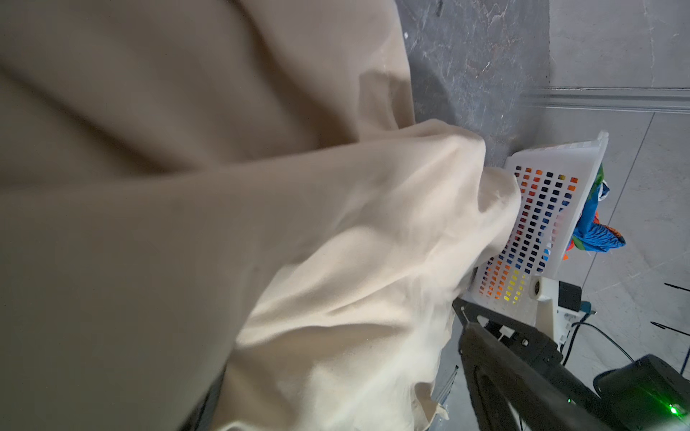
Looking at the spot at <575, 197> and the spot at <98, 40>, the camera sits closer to the spot at <98, 40>.
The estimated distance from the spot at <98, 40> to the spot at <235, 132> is 35 millimetres.
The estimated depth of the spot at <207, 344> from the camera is 77 millimetres.
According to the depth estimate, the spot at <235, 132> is 80 millimetres from the camera.
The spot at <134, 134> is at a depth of 63 millimetres.
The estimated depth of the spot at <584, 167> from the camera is 323 millimetres.
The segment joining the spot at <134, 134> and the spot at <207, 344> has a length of 61 millimetres.
